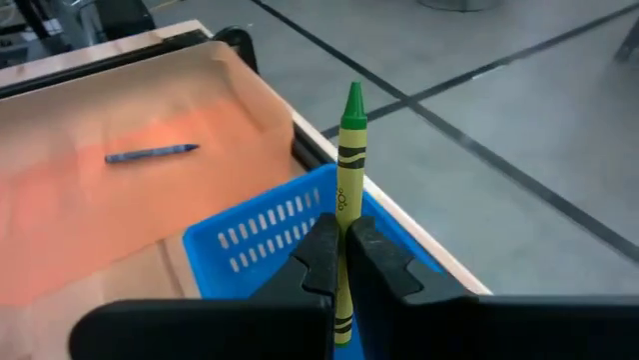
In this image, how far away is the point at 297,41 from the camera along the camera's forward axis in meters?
2.487

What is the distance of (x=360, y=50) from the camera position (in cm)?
230.7

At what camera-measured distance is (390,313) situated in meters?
0.065

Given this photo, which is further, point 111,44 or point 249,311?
point 111,44

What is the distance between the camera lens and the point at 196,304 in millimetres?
35

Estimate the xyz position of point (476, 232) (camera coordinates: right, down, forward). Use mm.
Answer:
(595, 207, 1210)

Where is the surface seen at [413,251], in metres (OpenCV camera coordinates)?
(0.053, 0.041, 0.178)

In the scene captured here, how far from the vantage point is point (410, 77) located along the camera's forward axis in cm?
201.5

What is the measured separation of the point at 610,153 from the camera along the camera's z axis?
1.459m

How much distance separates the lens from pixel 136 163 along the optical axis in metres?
0.322

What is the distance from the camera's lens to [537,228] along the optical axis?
3.969ft

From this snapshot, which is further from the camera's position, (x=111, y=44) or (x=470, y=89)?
(x=470, y=89)

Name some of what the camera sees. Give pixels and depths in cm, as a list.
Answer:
- blue crayon [151, 153]: 32.2 cm
- green crayon [347, 190]: 9.6 cm

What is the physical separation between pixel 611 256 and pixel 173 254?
4.714 feet

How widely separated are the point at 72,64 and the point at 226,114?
0.289 meters

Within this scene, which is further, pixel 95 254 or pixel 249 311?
pixel 95 254

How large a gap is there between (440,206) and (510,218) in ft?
0.857

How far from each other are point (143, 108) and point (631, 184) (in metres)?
1.779
